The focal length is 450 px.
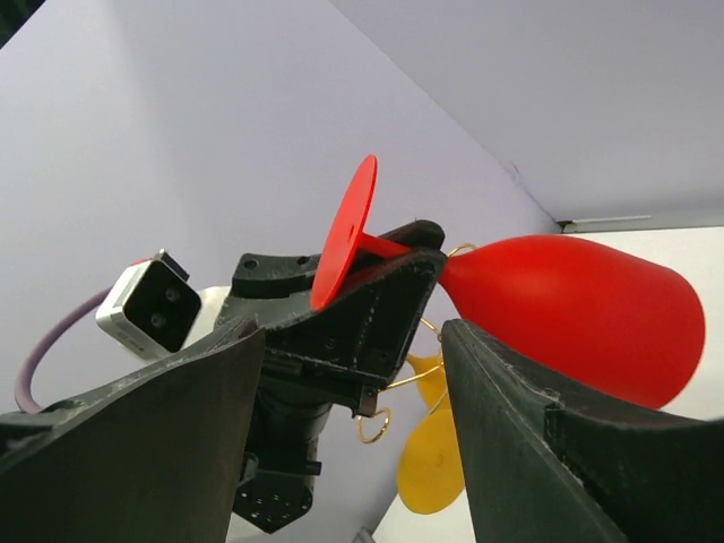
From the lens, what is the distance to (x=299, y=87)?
29.45 inches

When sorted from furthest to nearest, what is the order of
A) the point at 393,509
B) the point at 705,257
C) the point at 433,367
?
the point at 393,509, the point at 705,257, the point at 433,367

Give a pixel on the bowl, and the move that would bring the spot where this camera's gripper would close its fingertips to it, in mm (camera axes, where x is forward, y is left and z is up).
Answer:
[566, 312], offset (45, -93, -1)

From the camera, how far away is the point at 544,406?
0.07 meters

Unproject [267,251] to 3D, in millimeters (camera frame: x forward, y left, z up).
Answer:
(745, 153, 27)

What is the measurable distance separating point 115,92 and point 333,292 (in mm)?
633

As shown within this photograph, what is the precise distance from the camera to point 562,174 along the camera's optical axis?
0.82 metres

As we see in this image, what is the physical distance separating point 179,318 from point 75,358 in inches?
20.46

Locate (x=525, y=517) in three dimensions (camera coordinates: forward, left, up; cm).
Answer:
(7.8, -2.9, -4.4)

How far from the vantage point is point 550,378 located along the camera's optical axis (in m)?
0.09

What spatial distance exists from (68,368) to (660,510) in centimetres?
76.0

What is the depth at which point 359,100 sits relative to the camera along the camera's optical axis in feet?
2.59

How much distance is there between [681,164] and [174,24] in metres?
0.79

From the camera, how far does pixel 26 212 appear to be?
61.5 centimetres

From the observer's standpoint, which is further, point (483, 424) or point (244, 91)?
point (244, 91)

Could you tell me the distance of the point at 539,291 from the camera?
197 mm

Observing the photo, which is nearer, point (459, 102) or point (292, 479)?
point (292, 479)

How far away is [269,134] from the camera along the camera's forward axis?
0.73 meters
